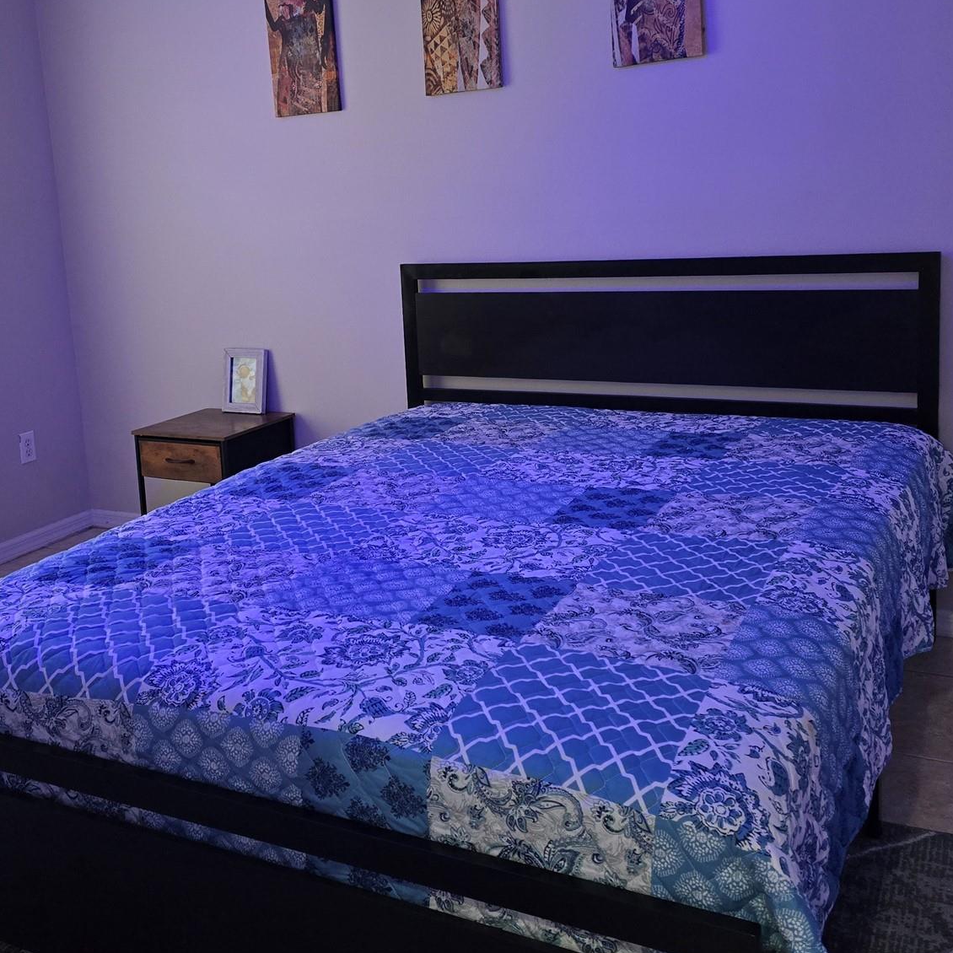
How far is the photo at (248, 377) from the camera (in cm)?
410.3
